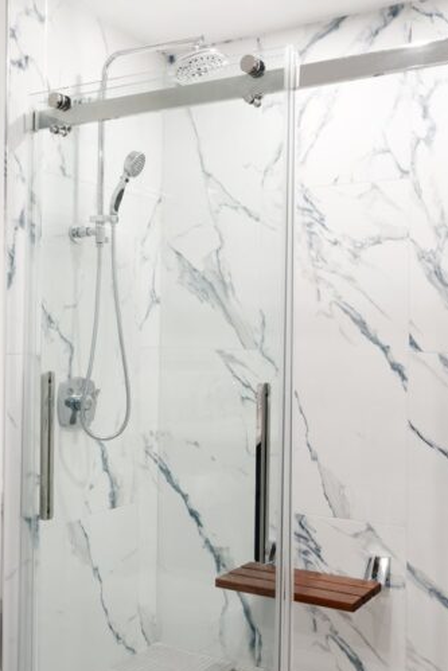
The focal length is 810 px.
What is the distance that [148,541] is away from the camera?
2.08 m

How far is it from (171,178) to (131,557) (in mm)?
975

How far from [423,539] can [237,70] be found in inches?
67.1

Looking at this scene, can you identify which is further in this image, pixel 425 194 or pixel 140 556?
pixel 425 194

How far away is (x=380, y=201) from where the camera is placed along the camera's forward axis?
285 centimetres

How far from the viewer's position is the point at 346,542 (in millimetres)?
2902

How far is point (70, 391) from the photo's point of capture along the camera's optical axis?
2244mm

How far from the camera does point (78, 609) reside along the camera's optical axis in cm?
224

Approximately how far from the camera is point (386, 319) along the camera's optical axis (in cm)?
283

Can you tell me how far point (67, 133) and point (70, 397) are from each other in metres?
0.72

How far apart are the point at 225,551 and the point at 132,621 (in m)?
0.37

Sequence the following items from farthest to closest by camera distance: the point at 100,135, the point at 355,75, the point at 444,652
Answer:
1. the point at 444,652
2. the point at 100,135
3. the point at 355,75

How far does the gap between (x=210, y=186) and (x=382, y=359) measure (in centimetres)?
116

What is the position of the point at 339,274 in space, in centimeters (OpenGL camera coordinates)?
(43, 22, -295)

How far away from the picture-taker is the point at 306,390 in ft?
9.89

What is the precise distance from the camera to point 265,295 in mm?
1884

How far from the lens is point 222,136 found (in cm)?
193

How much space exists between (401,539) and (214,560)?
1058mm

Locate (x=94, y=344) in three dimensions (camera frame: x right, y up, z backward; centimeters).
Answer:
(-34, -2, -219)

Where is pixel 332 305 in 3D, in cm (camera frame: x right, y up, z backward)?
(41, 11, -296)

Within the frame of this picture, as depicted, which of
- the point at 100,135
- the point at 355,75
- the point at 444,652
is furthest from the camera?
the point at 444,652

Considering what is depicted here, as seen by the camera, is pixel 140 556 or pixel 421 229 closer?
pixel 140 556

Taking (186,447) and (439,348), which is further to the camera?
(439,348)
